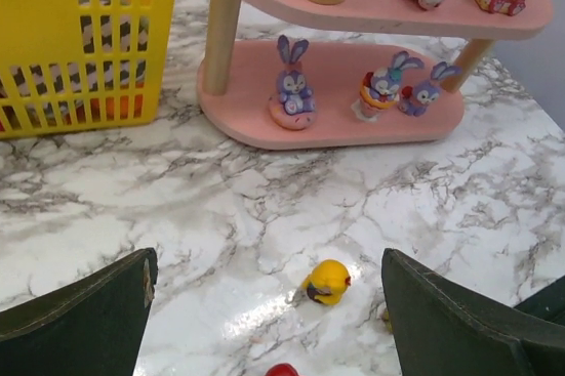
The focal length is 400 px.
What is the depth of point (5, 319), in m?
0.085
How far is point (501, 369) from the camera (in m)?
0.068
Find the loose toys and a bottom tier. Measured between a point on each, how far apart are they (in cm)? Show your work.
Loose toys: pixel (326, 282), depth ≈ 37.4 cm
Bottom tier: pixel (333, 128), depth ≈ 50.6 cm
Offset in the image plane ≈ 17.1 cm
Depth offset = 50.6 - 37.4 = 13.2 cm
Straight-line distance = √(offset in the image plane² + depth offset²) = √(17.1² + 13.2²) = 21.6 cm
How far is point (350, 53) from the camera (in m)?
0.591
